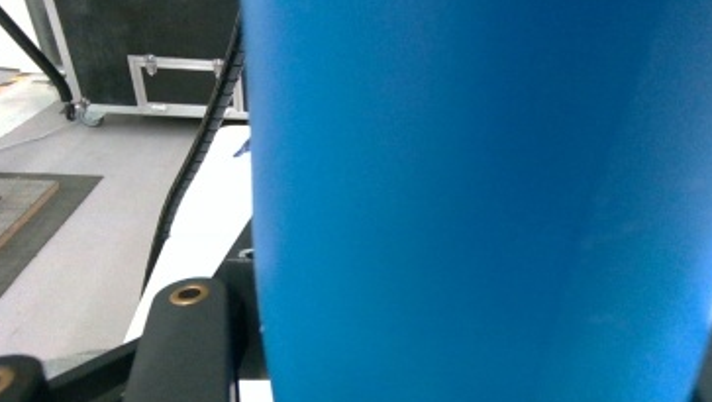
Quick check: how far is point 75,381 from the blue bottle near 503,195?
74 millimetres
Range to point 73,85?
2074 millimetres
How far away does the blue bottle near 503,195 sit from the point where this was shot?
45 millimetres
